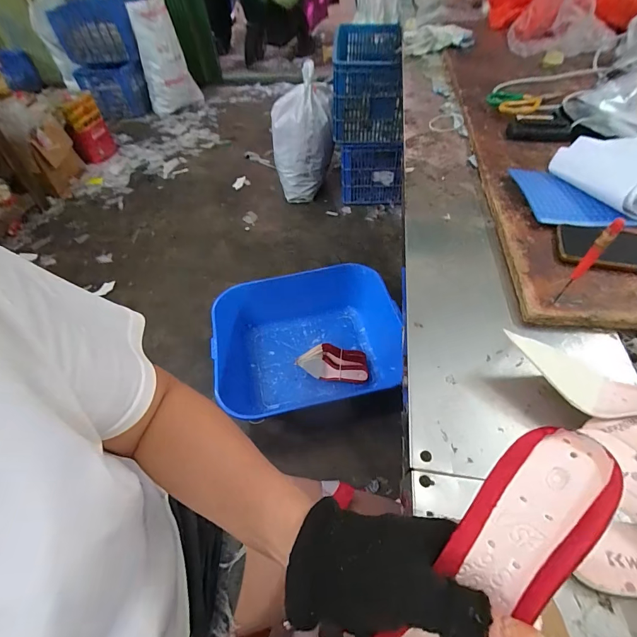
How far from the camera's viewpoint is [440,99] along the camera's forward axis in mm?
835

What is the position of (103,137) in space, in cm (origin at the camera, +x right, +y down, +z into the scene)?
(-134.8, -113.4, 221.0)

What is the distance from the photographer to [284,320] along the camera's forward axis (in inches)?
52.34

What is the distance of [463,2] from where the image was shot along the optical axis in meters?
1.263

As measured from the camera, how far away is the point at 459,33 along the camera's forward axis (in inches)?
40.51

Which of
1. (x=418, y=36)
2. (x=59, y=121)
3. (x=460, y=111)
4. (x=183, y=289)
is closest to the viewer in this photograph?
(x=460, y=111)

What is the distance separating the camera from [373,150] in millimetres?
1588

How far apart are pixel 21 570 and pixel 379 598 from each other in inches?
6.47

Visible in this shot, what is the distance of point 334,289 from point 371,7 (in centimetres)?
134.8

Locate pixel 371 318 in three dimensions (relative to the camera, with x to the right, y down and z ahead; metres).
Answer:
(0.190, -0.001, 1.254)

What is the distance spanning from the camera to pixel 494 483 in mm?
192

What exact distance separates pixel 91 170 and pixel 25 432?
2.549m

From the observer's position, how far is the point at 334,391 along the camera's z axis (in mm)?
1169

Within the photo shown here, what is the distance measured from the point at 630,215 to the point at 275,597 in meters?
0.669

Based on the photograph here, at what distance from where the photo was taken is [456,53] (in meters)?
1.026

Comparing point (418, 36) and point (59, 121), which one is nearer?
point (418, 36)

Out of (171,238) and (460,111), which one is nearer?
(460,111)

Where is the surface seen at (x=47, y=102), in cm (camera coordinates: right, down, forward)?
(-153.6, -122.5, 199.7)

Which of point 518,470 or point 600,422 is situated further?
point 600,422

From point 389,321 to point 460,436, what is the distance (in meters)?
0.882

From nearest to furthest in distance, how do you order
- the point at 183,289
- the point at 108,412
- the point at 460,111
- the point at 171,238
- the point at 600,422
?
the point at 108,412
the point at 600,422
the point at 460,111
the point at 183,289
the point at 171,238

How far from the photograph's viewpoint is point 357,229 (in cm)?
177.5

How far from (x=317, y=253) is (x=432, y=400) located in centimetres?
135.8
